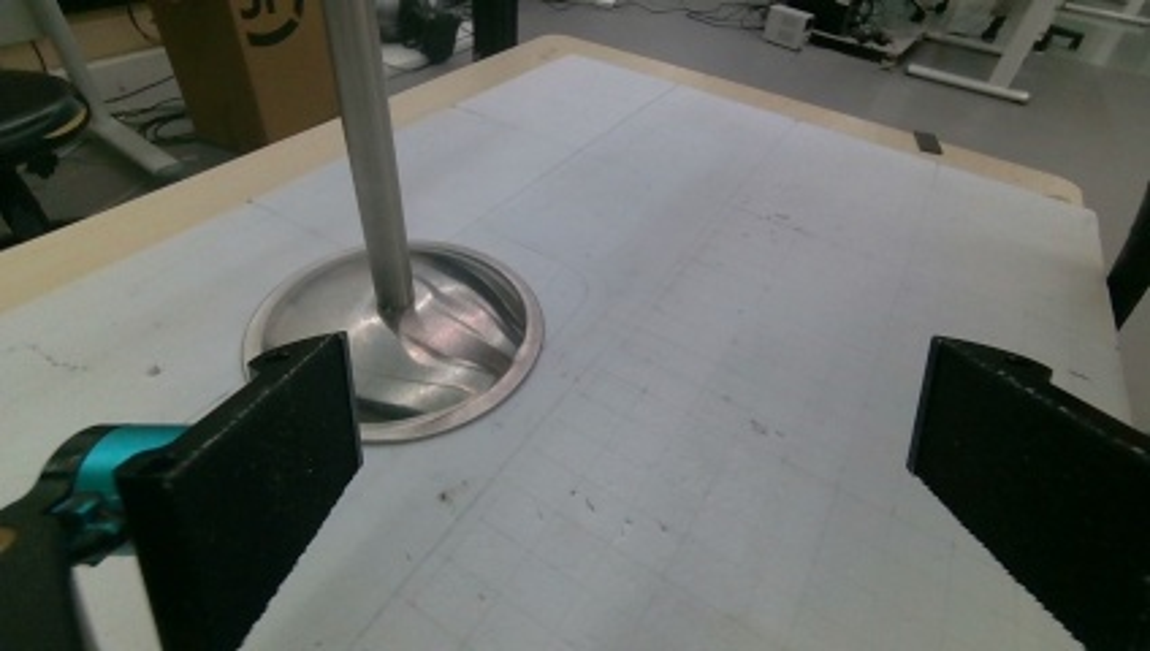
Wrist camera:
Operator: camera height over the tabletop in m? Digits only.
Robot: 0.216
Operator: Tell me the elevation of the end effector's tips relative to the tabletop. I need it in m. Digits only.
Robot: 0.135
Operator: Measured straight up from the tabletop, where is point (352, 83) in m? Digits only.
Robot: 0.130
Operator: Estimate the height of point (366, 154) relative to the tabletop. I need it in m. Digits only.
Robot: 0.101
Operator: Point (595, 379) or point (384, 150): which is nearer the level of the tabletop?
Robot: point (595, 379)
